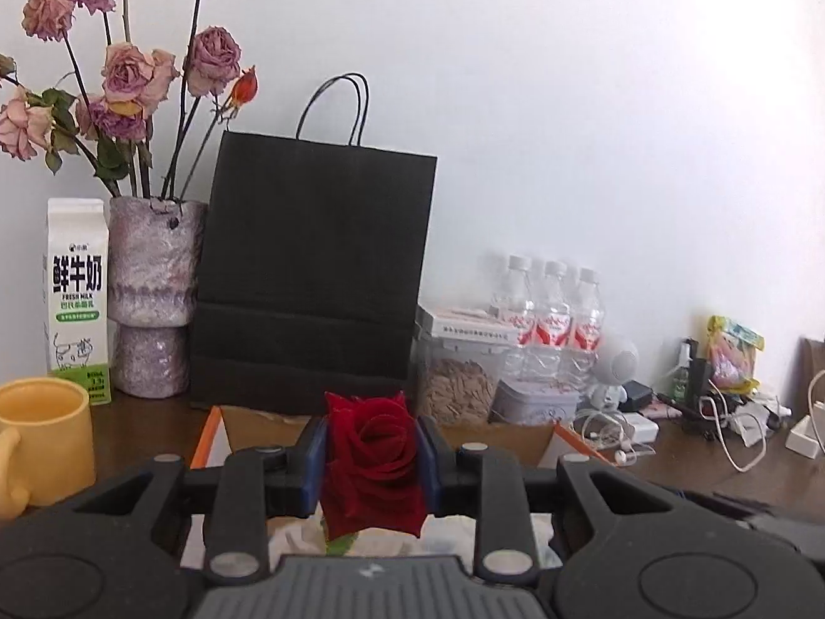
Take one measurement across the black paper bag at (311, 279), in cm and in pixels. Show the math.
True size ≈ 25.4 cm
Opposite edges: (198, 265), (418, 294)
Size in the image = √((418 - 198)² + (294 - 265)²) = 222 px
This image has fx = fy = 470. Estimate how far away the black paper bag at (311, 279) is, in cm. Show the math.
Depth = focal length · true size / size in the image = 470 · 25.4 / 222 = 53.8 cm
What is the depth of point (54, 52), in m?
0.50
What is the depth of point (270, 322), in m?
0.52
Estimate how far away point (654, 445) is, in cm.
56.8
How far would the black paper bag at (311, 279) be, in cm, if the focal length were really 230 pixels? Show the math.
Depth = focal length · true size / size in the image = 230 · 25.4 / 222 = 26.3 cm
